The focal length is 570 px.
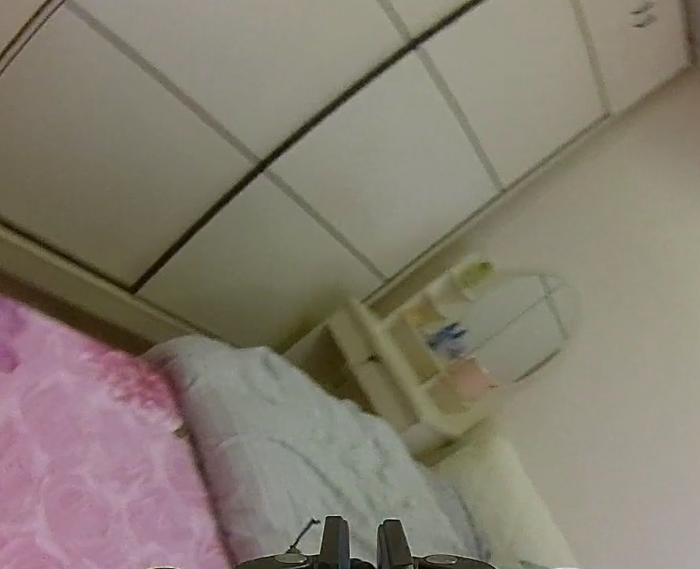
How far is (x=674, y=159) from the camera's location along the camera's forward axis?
2.208 metres

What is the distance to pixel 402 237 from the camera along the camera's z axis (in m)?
2.380

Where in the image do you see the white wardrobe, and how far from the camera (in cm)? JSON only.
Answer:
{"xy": [208, 89], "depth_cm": 162.0}

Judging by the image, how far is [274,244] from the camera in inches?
82.93

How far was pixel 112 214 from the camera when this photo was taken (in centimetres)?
174.2

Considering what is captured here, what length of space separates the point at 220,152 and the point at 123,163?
0.306 m

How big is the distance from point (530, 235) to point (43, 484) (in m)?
2.137

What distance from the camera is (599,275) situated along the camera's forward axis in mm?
2157

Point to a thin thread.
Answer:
(300,535)

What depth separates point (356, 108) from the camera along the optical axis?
1874 mm

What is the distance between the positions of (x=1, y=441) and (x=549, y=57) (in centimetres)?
214.2

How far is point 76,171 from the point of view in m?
1.590

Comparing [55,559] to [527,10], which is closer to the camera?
[55,559]

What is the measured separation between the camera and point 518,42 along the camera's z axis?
1.940 meters

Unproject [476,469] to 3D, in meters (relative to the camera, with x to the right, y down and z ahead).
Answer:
(0.431, 0.620, 1.871)

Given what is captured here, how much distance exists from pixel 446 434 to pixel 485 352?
1.256 feet

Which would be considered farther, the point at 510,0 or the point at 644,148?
the point at 644,148

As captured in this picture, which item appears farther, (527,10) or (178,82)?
(527,10)

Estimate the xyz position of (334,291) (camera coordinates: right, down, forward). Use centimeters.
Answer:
(-6.4, 2.8, 239.6)
